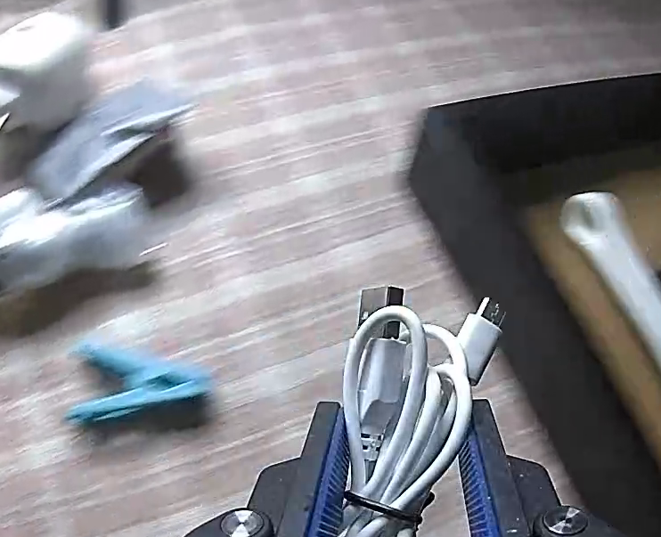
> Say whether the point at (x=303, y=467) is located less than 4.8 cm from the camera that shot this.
No
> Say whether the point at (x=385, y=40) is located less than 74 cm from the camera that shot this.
Yes
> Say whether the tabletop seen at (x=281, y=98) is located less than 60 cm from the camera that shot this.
Yes
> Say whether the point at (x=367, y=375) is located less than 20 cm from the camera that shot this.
Yes
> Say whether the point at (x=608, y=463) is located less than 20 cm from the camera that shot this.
Yes
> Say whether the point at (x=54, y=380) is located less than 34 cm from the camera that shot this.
Yes
